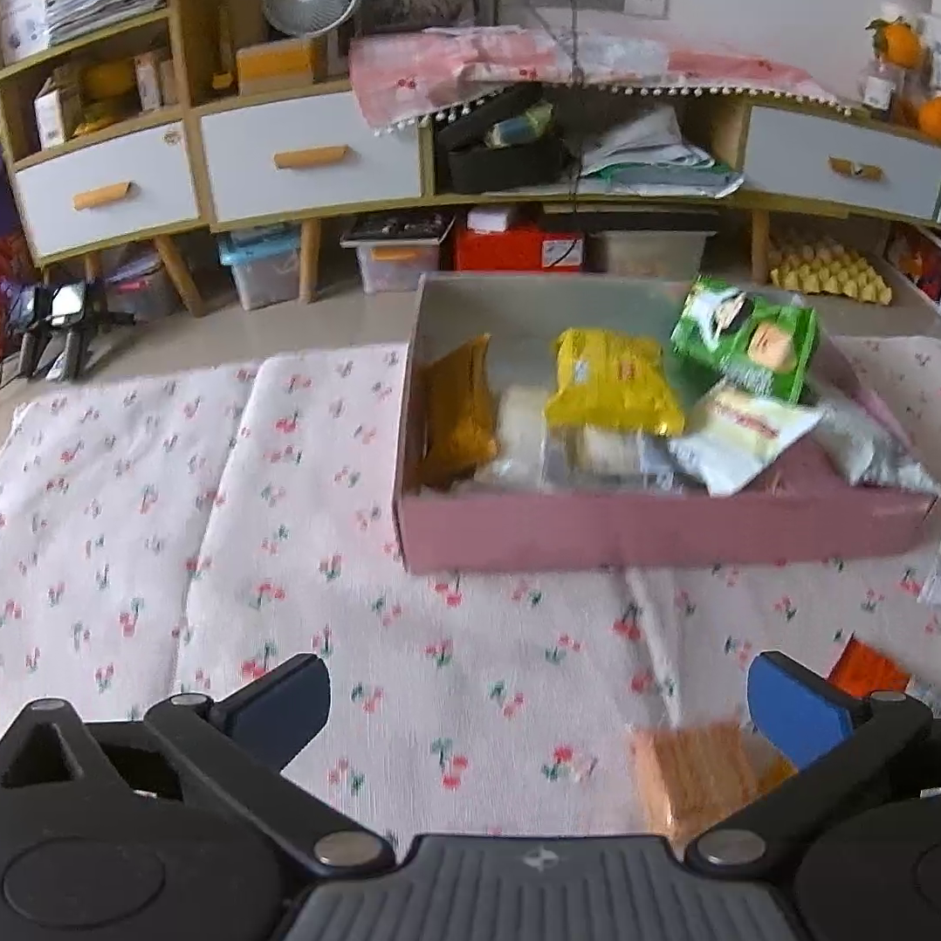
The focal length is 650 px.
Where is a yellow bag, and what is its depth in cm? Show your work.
Location: (610, 381)
Opposite edges: (555, 380), (671, 384)
Apparent span = √((671 - 555)² + (384 - 380)²) = 116 px
Physical span ≈ 5.6 cm
Distance from the camera = focal length · physical span / apparent span = 650 · 5.6 / 116 = 31.4 cm
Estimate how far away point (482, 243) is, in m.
1.053
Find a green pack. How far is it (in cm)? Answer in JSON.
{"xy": [750, 338], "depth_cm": 33.0}
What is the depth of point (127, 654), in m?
0.239
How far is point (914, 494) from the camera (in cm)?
26.5
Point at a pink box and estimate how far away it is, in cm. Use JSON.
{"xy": [632, 525], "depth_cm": 26.2}
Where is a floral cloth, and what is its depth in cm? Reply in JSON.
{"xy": [108, 525], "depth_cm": 29.0}
